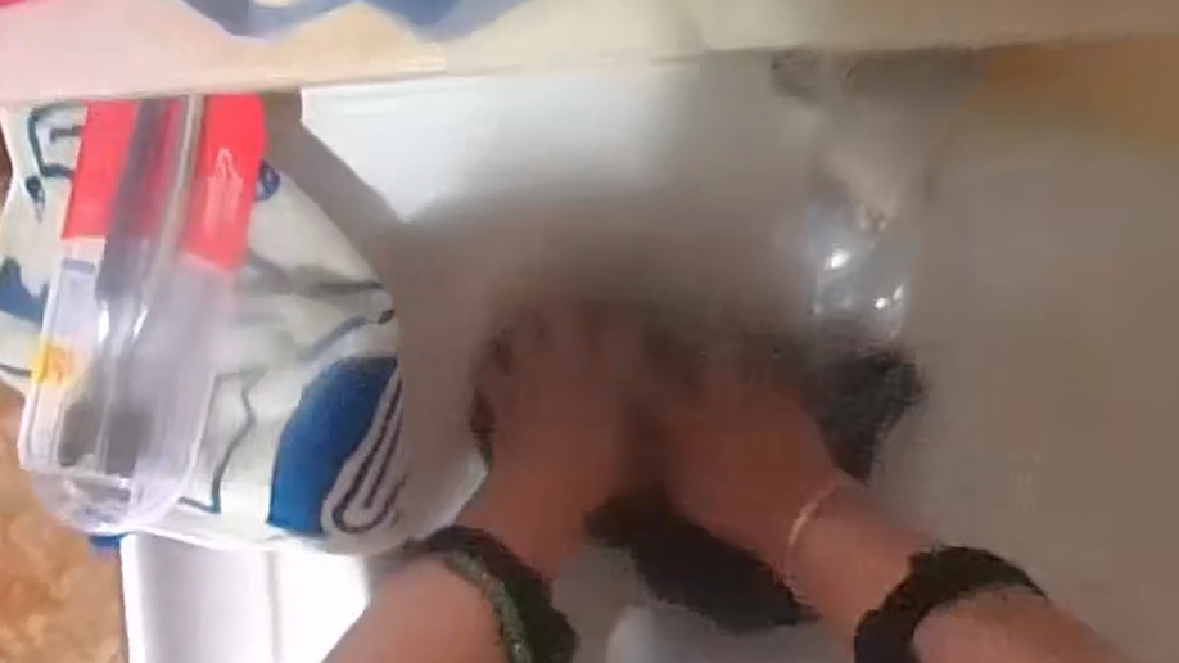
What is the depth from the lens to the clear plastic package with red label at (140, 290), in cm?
44.1
